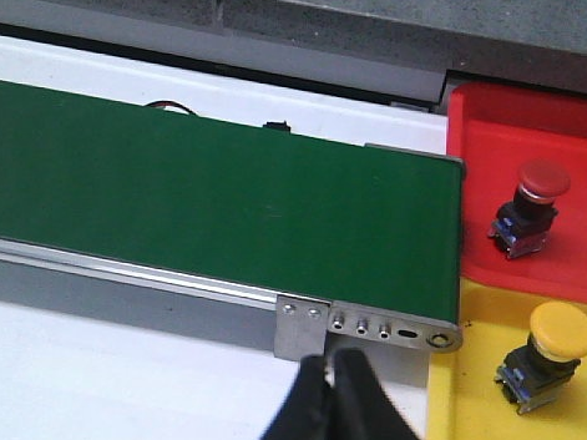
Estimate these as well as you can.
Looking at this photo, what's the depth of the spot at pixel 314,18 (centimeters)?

56.4 cm

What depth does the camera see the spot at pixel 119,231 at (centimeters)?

39.7 cm

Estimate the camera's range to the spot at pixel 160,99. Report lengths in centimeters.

60.7 cm

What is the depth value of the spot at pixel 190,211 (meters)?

0.412 m

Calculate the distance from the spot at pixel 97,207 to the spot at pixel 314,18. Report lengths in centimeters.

27.6 cm

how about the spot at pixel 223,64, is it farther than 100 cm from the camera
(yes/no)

no

